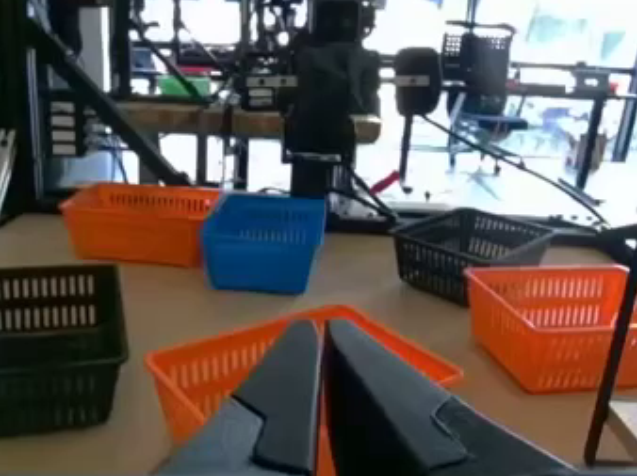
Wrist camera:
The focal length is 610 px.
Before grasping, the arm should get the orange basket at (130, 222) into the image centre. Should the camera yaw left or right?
left
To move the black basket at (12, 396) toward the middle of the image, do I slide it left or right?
right
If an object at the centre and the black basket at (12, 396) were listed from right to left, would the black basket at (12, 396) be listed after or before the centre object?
after
